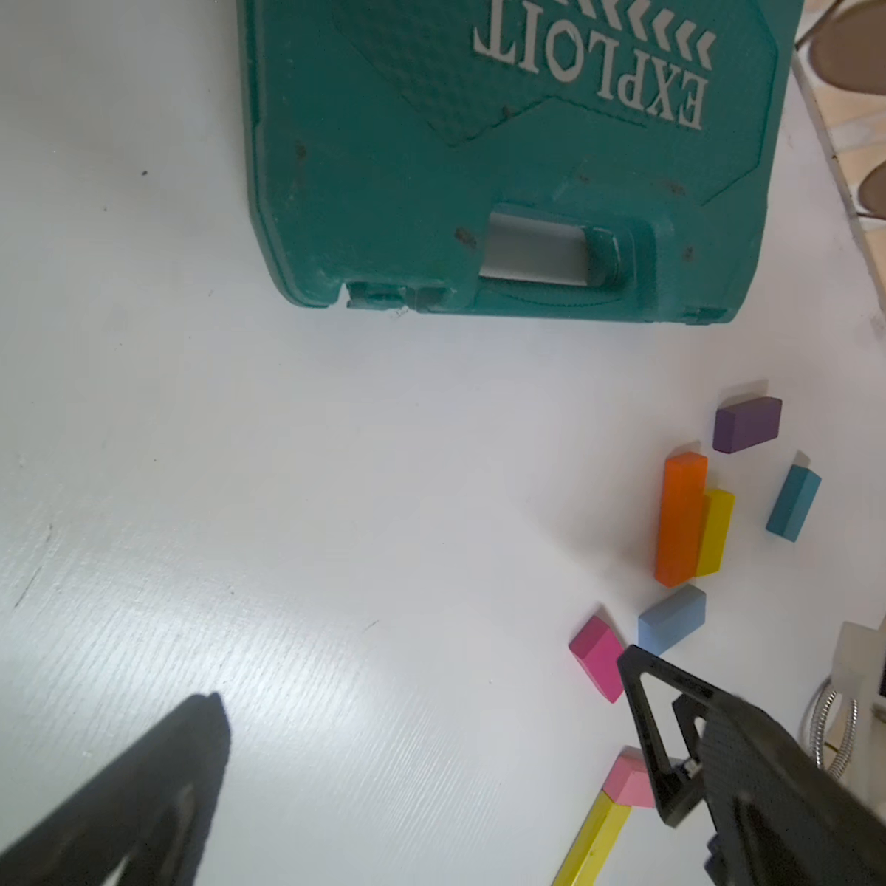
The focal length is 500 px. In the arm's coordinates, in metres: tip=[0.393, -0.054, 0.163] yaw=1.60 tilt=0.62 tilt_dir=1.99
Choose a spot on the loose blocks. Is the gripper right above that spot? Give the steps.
Loose blocks: pixel (678, 521)
Going straight down, the gripper lands at: (280, 492)
Offset right in the picture ≈ 0.257 m
Offset up in the picture ≈ -0.066 m
Picture right, in the arm's axes = (cos(yaw), sin(yaw)) = (cos(1.60), sin(1.60)) = (-0.029, 1.000)
Picture up, in the arm's axes = (-sin(yaw), cos(yaw)) = (-1.000, -0.029)
Move = offset right × picture right + offset up × picture up = 0.257 × (-0.029, 1.000) + (-0.066) × (-1.000, -0.029) = (0.059, 0.259) m
Target = tip + move = (0.393, -0.054) + (0.059, 0.259) = (0.452, 0.205) m
Length of the move = √(0.059² + 0.259²) = 0.266 m
Lined up (within 0.02 m)? 0.266 ≥ 0.02, so no
